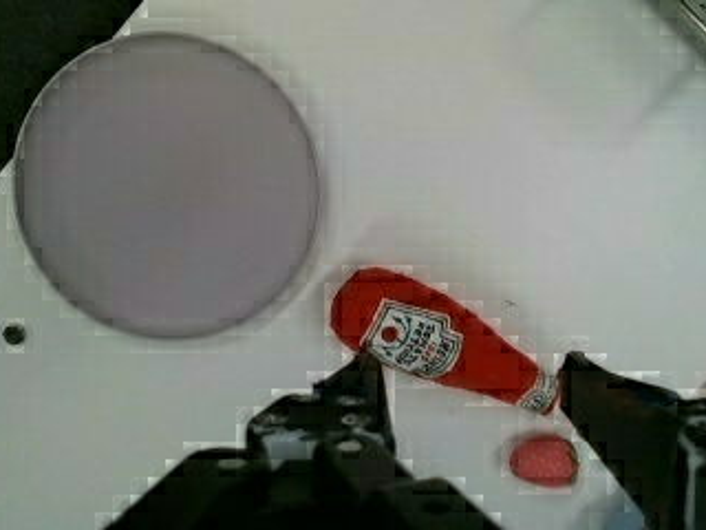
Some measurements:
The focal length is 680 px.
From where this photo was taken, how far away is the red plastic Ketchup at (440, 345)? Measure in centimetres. 53.4 cm
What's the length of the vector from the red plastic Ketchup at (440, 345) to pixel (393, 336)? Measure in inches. 1.5 in
